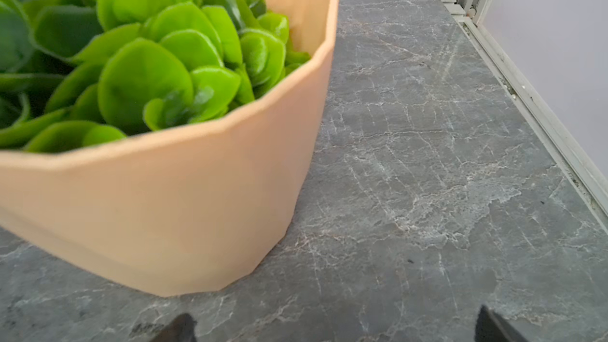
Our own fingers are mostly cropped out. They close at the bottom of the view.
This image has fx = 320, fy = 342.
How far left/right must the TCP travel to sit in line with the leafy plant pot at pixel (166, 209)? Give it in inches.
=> left 1.8 inches
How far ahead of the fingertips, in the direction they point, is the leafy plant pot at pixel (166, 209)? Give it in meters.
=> 0.007 meters
